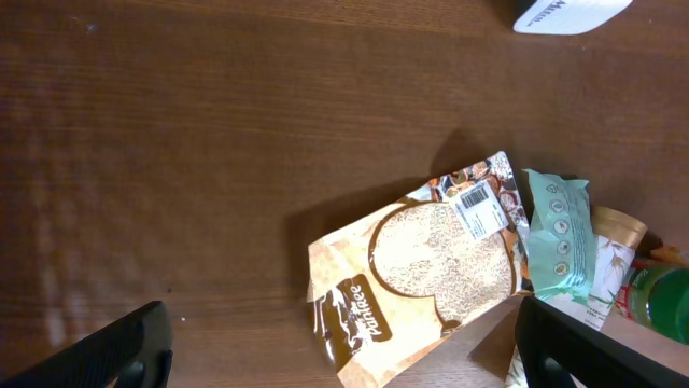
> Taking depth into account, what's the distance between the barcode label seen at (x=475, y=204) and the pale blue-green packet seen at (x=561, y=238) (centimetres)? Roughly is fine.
8 centimetres
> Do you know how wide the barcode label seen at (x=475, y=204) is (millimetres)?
39 millimetres
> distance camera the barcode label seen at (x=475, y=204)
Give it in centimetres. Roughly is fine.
33 centimetres
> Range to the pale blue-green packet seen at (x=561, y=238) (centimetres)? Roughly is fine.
30 centimetres
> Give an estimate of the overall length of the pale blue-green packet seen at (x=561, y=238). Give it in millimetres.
108 millimetres
